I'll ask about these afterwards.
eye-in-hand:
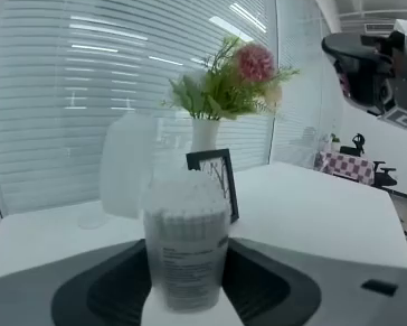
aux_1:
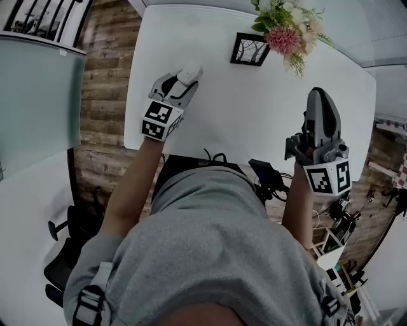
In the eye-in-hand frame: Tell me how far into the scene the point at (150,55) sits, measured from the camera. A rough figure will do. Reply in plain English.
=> The distance between the lens and the point at (150,55) is 40 centimeters.
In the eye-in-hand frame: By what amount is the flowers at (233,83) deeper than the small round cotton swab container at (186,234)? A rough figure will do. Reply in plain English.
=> Behind the small round cotton swab container at (186,234), at a greater camera distance, sits the flowers at (233,83), by 20 centimeters.
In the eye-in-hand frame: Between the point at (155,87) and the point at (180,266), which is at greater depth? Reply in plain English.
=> Of the pair the point at (155,87) and the point at (180,266), the one farther out is the point at (155,87).
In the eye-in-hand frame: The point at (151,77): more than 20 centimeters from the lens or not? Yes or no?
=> Yes.
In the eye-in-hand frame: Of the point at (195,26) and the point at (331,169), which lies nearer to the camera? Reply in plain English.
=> Checking the point at (195,26) against the point at (331,169), the one with less depth is the point at (195,26).
